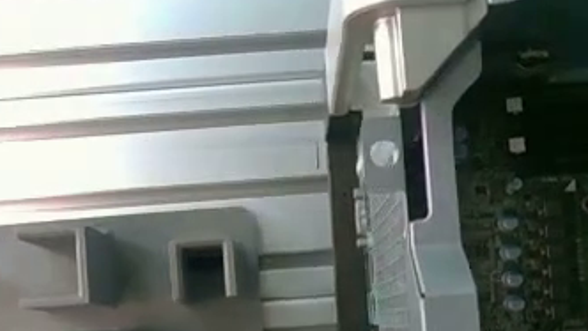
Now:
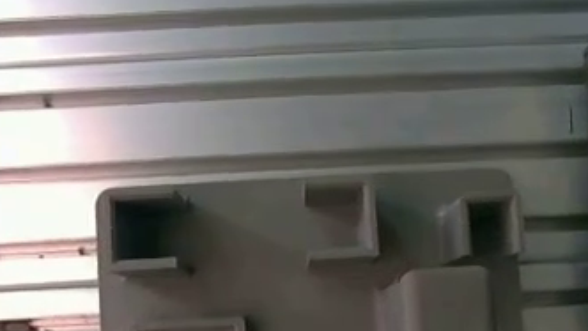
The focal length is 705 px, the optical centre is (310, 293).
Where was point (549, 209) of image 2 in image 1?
[296, 245]
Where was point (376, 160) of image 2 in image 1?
[123, 201]
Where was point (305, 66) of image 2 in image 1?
[54, 110]
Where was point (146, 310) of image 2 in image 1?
out of view
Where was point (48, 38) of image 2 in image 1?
out of view
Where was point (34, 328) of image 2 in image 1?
out of view
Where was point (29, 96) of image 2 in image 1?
out of view
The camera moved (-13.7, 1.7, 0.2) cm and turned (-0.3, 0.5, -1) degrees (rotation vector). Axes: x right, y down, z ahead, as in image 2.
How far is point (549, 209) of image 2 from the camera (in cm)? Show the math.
Same point in image 1: (296, 245)
Lens distortion: small
Corrected for the turn = (296, 245) rotated by (0.3, -0.5, 1) degrees = (291, 241)
Shift in x = 291 - 549 = -258 px
Pixels from centre = 291 - 310 = -19 px
Depth = (focal length · move right - pixels from centre · move ahead) / shift = (705 · (-13.7) - (-19) · 0.2) / (-258) = (-9658.5 - (-3.8)) / (-258) = -9654.7 / (-258) = 37.4 cm
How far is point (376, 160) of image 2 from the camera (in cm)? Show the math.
Same point in image 1: (123, 201)
Lens distortion: small
Corrected for the turn = (123, 201) rotated by (0.3, -0.5, 1) degrees = (118, 194)
Shift in x = 118 - 376 = -258 px
Pixels from centre = 118 - 310 = -192 px
Depth = (focal length · move right - pixels from centre · move ahead) / shift = (705 · (-13.7) - (-192) · 0.2) / (-258) = (-9658.5 - (-38.4)) / (-258) = -9620.1 / (-258) = 37.3 cm
